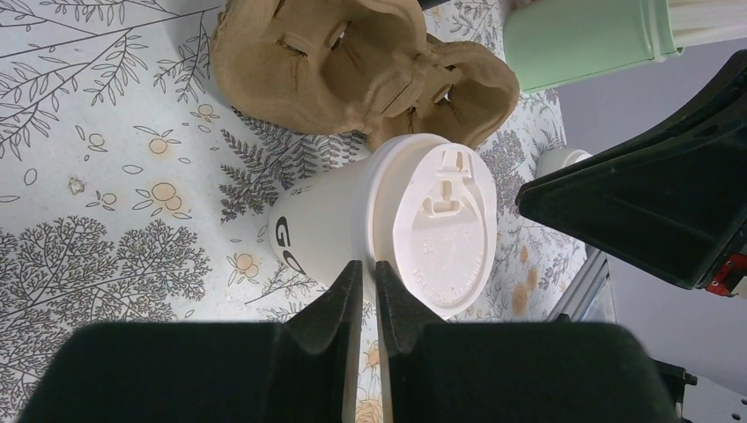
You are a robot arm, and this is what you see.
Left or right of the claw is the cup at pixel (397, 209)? Right.
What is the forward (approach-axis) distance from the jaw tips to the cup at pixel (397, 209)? 0.6 inches.
